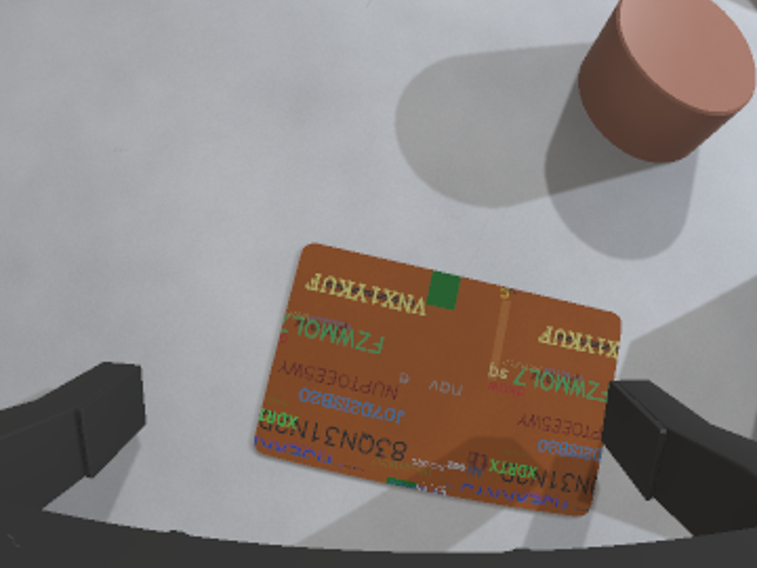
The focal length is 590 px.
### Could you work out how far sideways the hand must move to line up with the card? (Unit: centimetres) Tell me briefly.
Probably 1.6 cm to the right.

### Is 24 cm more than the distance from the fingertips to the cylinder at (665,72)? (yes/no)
yes

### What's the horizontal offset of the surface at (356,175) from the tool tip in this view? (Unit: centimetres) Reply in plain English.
0.5 cm to the left to line up with the surface at (356,175).

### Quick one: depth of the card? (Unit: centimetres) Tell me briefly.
14.1 cm, roughly.

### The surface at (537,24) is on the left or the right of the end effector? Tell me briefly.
Easy: right.

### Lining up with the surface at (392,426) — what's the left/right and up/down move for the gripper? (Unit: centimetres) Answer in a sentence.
Go 0.5 cm to the right and 0.8 cm down.

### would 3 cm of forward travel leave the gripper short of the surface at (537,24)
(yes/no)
yes

